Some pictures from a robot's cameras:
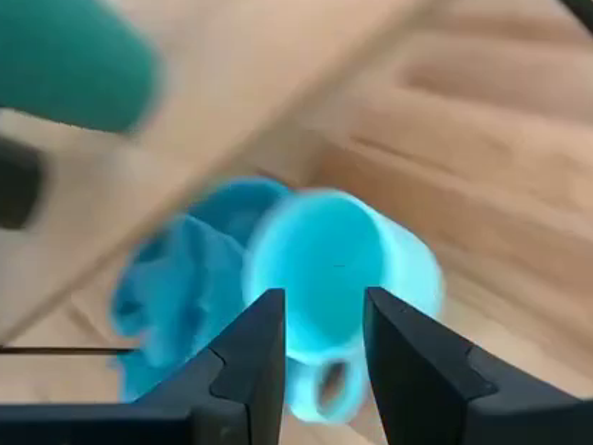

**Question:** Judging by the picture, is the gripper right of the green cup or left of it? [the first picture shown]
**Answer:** right

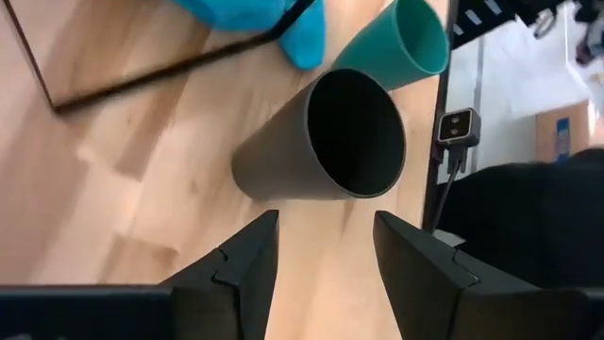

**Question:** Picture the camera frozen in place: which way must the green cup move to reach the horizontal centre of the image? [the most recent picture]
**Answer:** left

